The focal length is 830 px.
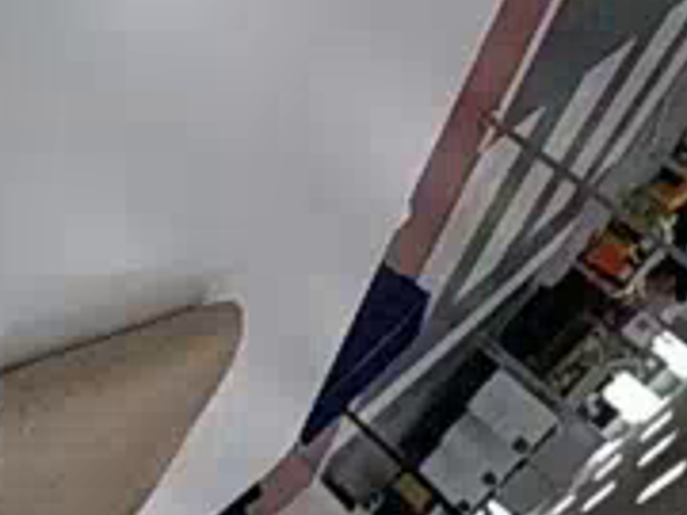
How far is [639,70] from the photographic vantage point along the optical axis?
5.484m

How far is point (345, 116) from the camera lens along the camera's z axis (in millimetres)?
468

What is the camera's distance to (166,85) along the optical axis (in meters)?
0.316

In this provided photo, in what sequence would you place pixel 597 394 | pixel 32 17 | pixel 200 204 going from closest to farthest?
pixel 32 17
pixel 200 204
pixel 597 394

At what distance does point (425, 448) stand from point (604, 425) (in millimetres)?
1829

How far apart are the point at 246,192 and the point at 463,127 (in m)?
3.332

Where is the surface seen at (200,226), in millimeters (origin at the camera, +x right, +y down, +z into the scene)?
(-76, -16, 429)

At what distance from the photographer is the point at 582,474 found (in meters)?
8.727

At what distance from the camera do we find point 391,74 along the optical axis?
1.548 ft

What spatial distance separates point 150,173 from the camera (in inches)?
13.91

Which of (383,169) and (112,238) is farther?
(383,169)

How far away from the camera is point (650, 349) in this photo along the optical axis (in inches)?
360.97

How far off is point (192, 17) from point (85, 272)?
13.6 cm

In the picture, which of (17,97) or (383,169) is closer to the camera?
(17,97)

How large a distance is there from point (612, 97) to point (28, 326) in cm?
548.1

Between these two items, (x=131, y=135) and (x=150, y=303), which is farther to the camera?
(x=150, y=303)

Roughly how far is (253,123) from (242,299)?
0.598ft

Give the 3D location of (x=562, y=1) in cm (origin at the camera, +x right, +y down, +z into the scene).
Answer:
(89.1, -106.4, 352.4)

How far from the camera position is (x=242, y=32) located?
0.332m

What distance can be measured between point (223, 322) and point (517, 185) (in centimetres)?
478.1

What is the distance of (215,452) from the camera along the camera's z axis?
0.748 metres

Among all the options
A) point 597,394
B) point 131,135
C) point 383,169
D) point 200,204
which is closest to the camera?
point 131,135

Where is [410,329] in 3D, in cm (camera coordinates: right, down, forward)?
(18.3, 20.9, 254.0)
